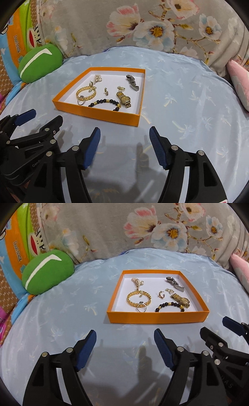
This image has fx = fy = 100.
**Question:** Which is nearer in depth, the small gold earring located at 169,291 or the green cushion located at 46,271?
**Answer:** The small gold earring sits closer.

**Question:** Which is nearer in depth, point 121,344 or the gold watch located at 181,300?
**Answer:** Point 121,344 sits closer.

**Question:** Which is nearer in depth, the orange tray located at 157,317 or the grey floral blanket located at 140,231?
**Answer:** The orange tray sits closer.

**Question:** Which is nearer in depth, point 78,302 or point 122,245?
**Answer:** Point 78,302 sits closer.

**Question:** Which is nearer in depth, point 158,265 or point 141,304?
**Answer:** Point 141,304 sits closer.

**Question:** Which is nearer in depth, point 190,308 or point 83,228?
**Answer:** Point 190,308 sits closer.

